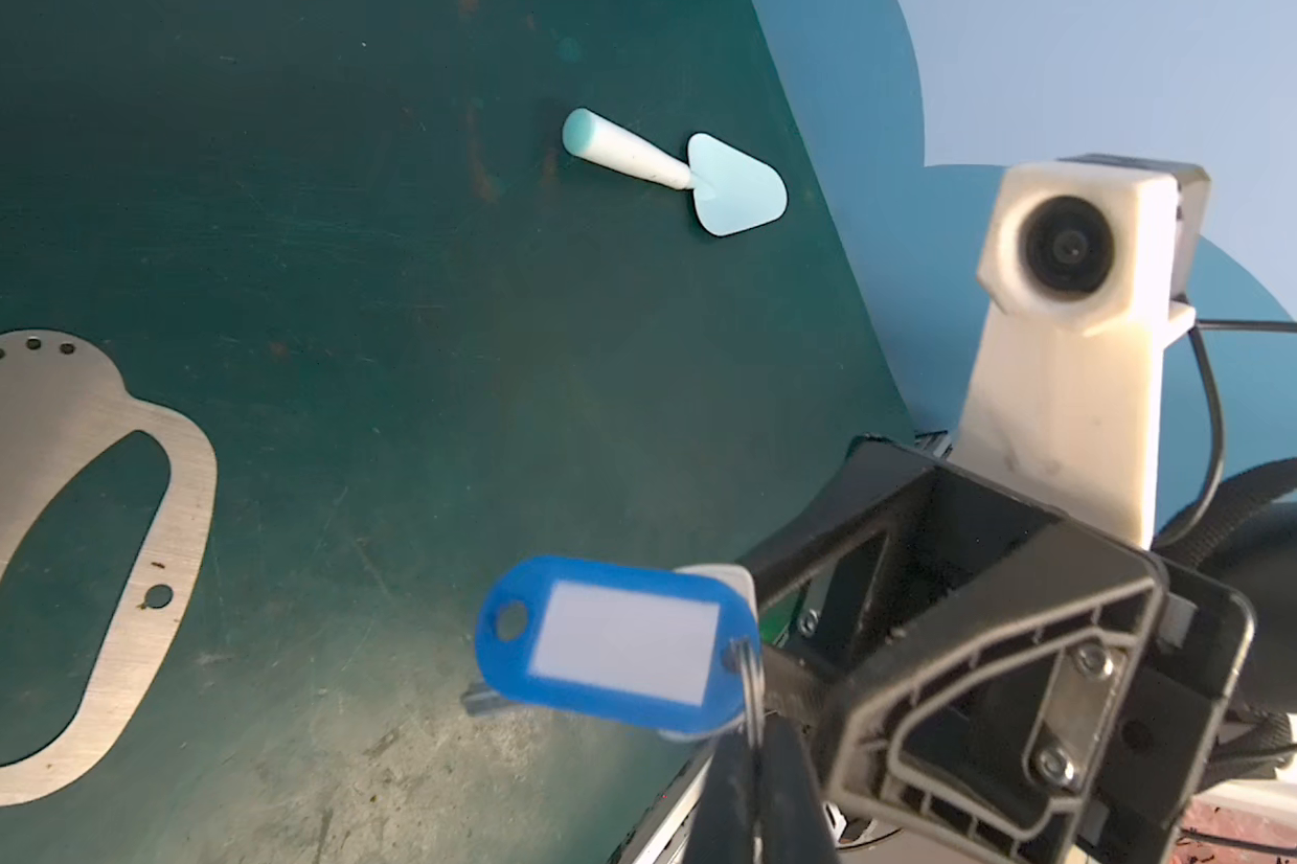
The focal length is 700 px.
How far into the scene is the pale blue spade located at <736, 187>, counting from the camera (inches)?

20.6 in

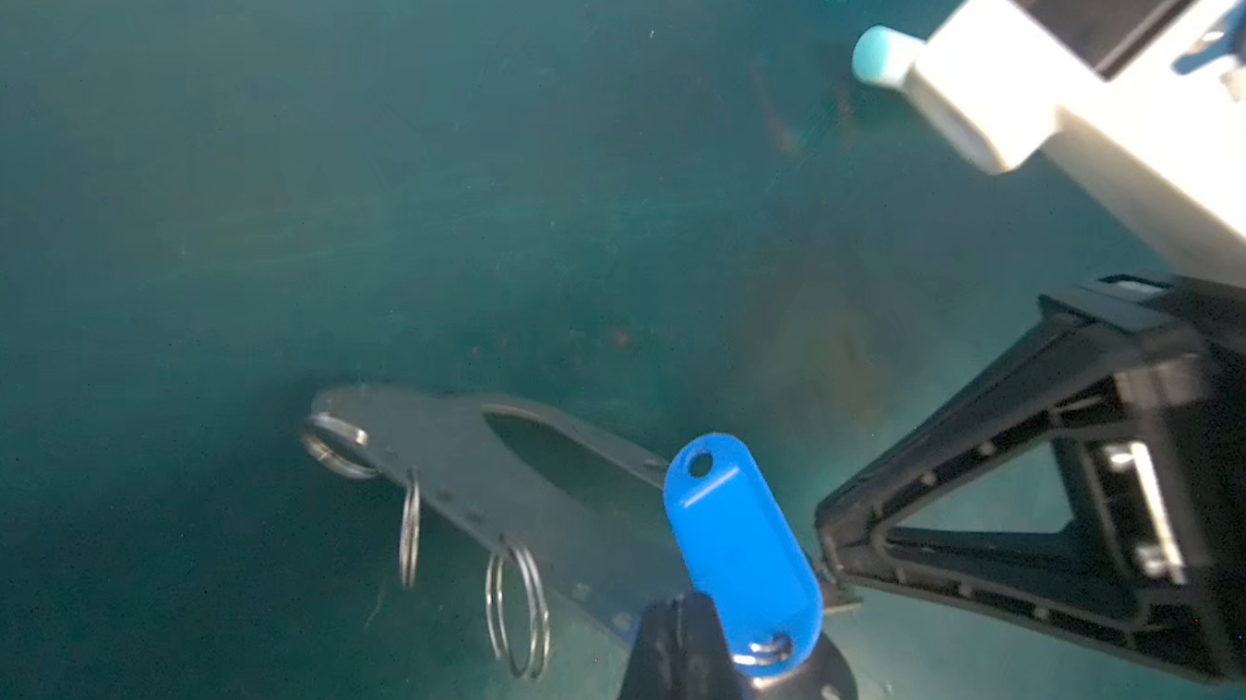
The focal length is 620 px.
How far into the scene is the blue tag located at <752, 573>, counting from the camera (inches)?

4.6 in

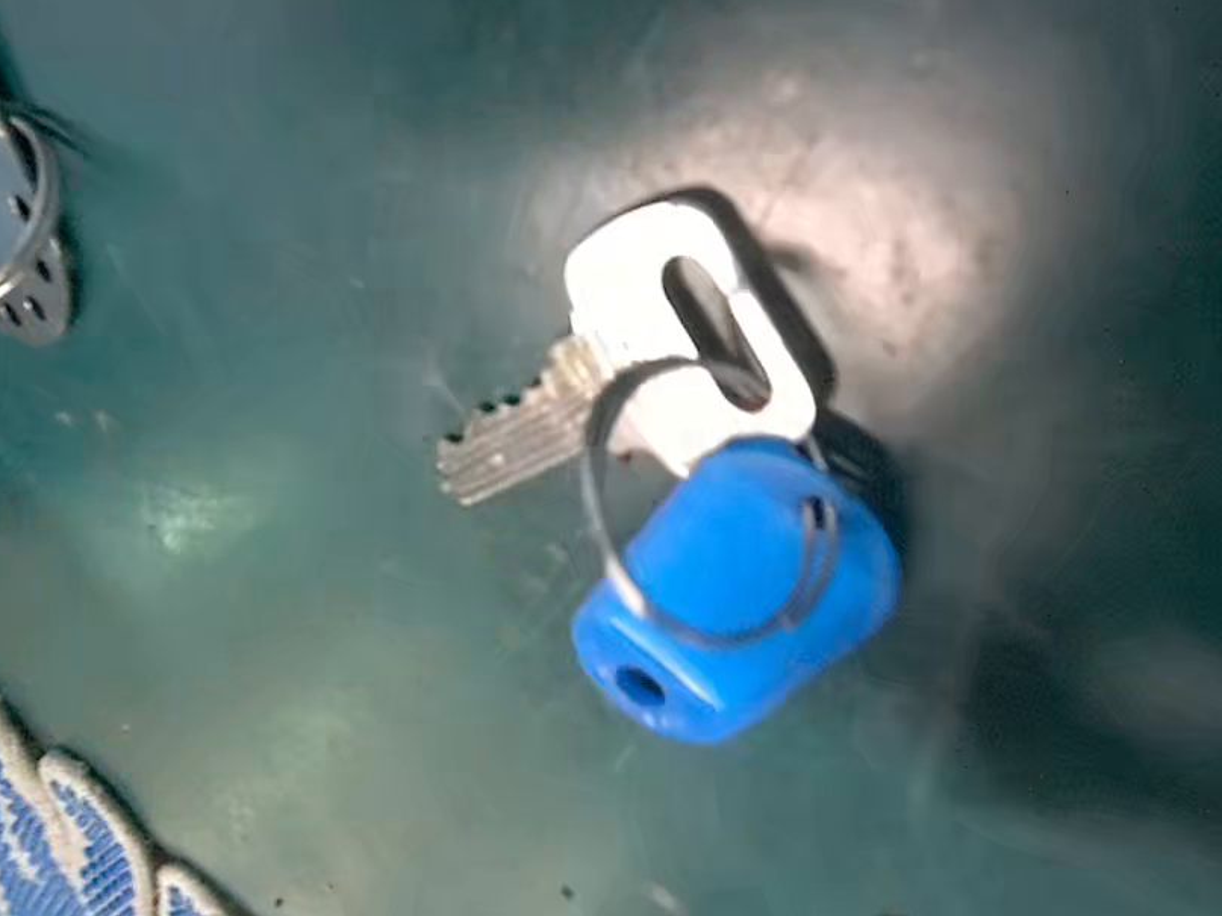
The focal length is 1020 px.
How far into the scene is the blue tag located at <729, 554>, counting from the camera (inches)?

3.5 in

